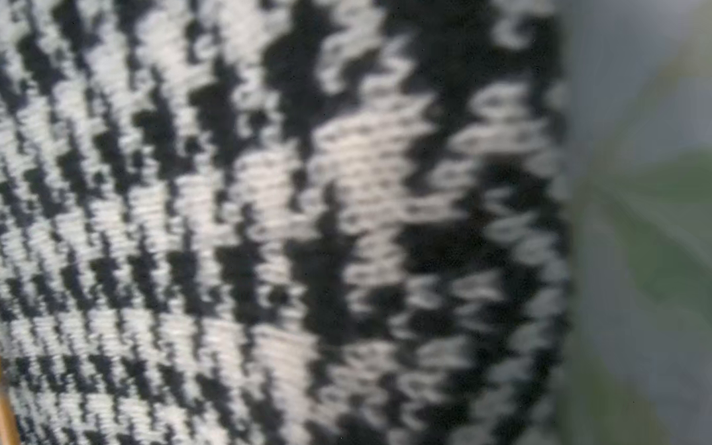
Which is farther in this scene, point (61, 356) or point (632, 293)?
point (61, 356)

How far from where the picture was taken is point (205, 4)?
0.081 meters

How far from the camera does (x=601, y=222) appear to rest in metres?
0.069

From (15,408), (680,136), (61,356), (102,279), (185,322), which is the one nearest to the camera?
(680,136)

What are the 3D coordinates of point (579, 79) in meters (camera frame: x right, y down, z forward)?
(0.034, -0.020, 0.068)

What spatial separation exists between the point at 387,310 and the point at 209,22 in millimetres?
52

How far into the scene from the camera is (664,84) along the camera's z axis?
62mm

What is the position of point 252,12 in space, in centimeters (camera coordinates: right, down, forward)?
(-1.5, -2.9, 7.5)

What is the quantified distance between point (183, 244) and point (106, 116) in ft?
0.102

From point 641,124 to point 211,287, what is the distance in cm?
8.4

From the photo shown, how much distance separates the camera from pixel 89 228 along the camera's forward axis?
0.125 metres

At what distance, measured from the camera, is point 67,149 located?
0.400 feet

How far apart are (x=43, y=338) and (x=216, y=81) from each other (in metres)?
0.132

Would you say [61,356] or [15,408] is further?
[15,408]

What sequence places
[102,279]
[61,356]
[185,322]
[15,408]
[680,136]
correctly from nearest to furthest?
[680,136], [185,322], [102,279], [61,356], [15,408]

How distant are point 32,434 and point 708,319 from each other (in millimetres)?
244

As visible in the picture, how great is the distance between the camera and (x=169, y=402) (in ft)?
0.401

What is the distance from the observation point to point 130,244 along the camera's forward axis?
0.114 m

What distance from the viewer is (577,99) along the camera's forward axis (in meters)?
0.069

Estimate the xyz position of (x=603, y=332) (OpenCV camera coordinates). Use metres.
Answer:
(0.042, 0.017, 0.070)

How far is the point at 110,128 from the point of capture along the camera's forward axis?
0.108 m

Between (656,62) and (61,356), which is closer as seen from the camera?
(656,62)
